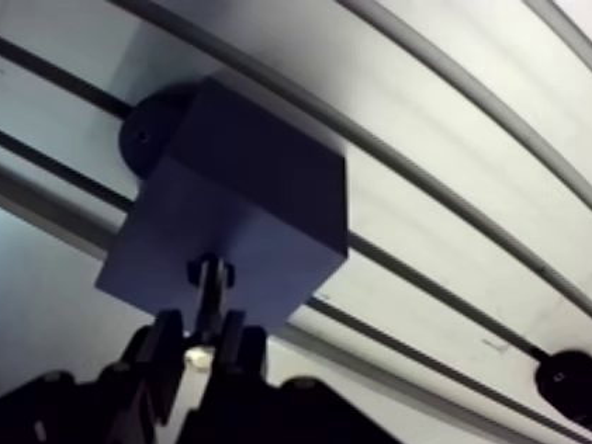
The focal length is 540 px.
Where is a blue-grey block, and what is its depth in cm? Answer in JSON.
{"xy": [243, 187], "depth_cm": 18.4}
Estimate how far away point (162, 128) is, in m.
0.225
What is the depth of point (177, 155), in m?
0.173
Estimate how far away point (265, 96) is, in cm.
22.5
